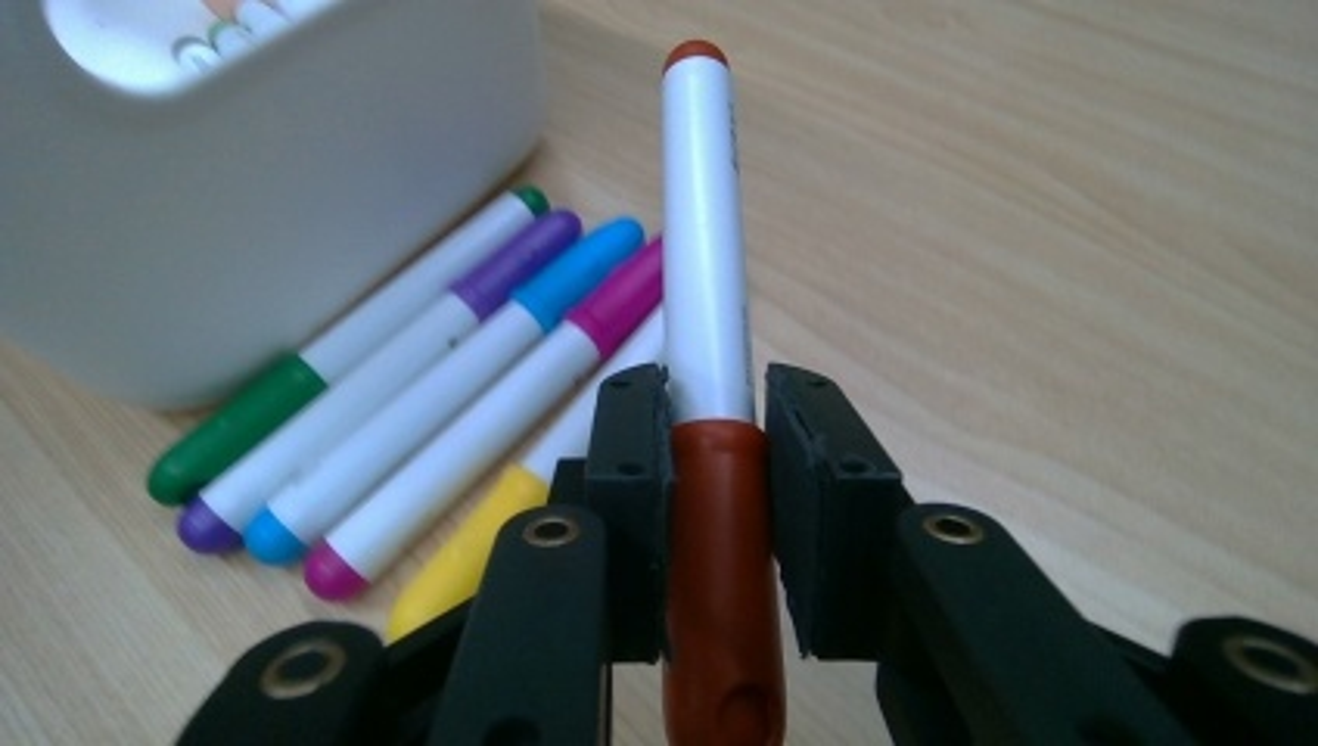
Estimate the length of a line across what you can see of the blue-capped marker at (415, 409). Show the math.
Real size ≈ 13.2 cm
Edge pixels: (254, 556), (627, 218)
Size in the image = √((627 − 254)² + (556 − 218)²) = 503 px
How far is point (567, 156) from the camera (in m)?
0.244
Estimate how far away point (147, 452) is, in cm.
18.3
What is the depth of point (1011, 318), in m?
0.200
